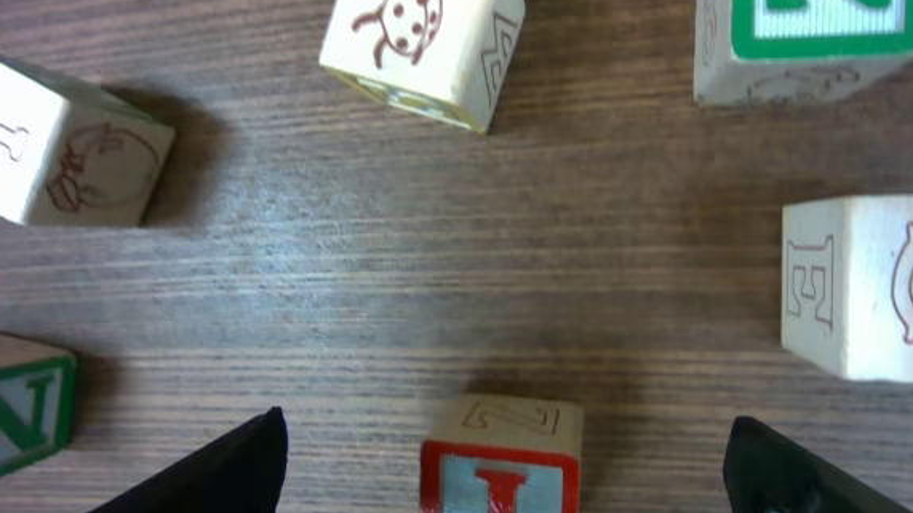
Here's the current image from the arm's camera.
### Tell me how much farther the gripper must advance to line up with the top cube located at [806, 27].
2.1 cm

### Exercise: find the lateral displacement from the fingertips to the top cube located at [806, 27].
right: 5.0 cm

